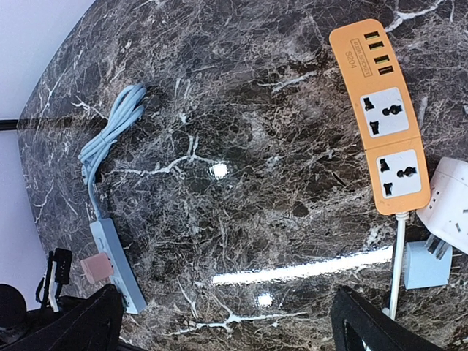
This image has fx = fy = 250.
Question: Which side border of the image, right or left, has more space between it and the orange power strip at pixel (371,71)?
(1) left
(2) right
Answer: (1) left

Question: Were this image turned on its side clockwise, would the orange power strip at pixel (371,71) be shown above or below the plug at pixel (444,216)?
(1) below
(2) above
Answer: (2) above

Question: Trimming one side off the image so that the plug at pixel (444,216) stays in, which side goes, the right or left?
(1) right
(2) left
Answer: (2) left

